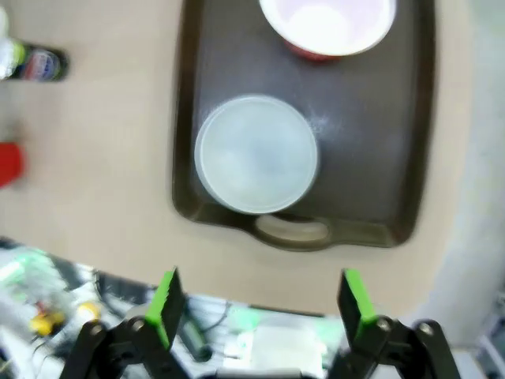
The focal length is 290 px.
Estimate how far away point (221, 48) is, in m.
0.291
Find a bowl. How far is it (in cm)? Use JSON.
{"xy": [256, 154], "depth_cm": 31.7}
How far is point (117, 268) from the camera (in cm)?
39.4
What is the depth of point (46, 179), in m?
0.367
